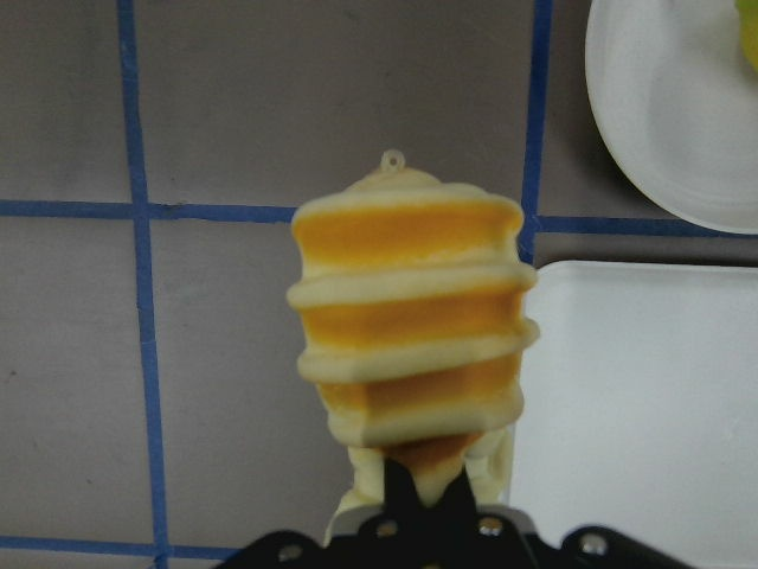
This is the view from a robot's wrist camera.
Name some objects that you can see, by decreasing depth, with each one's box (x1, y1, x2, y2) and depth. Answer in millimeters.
1. white rectangular tray: [509, 261, 758, 568]; 350 mm
2. white round plate: [585, 0, 758, 234]; 309 mm

